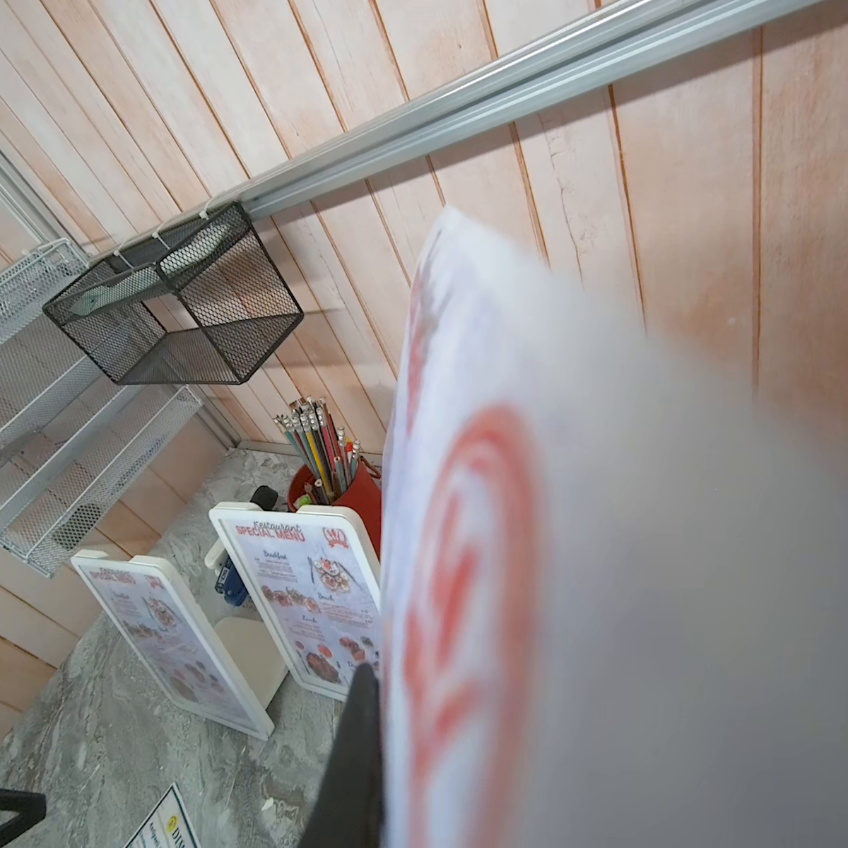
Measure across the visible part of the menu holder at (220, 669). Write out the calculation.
Real size ≈ 25.0 cm
Edge pixels: (73, 566), (271, 699)
Apparent size = √((271 - 73)² + (699 - 566)²) = 239 px
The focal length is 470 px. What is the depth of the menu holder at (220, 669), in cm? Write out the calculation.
Distance from the camera = focal length × real size / apparent size = 470 × 25.0 / 239 = 49.2 cm
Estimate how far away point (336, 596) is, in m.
0.392
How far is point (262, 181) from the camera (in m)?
0.431
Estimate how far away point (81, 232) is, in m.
0.730
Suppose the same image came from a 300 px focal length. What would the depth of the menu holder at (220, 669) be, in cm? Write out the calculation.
Distance from the camera = focal length × real size / apparent size = 300 × 25.0 / 239 = 31.4 cm
